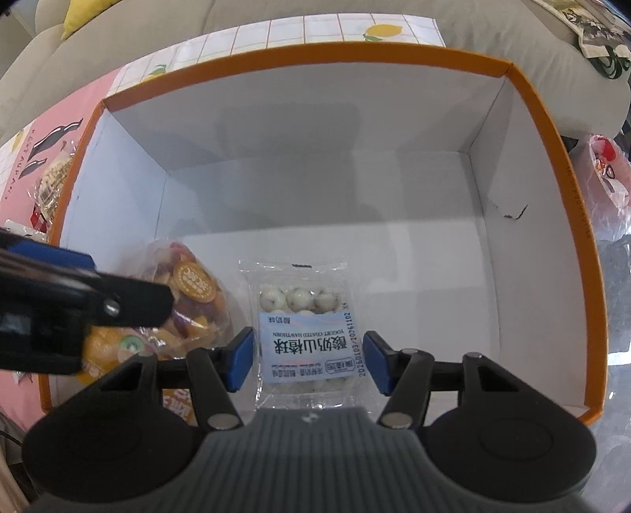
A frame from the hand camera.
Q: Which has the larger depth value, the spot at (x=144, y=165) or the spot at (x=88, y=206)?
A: The spot at (x=144, y=165)
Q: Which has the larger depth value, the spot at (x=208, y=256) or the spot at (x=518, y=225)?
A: The spot at (x=208, y=256)
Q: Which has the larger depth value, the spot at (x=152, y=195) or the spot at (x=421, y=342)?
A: The spot at (x=152, y=195)
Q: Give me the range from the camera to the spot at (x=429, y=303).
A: Approx. 207 millimeters
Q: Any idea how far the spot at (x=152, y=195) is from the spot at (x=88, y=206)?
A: Approx. 87 millimeters
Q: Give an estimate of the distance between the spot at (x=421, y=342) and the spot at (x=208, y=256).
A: Approx. 181 millimeters
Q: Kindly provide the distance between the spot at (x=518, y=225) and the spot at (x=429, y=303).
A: Approx. 87 millimeters
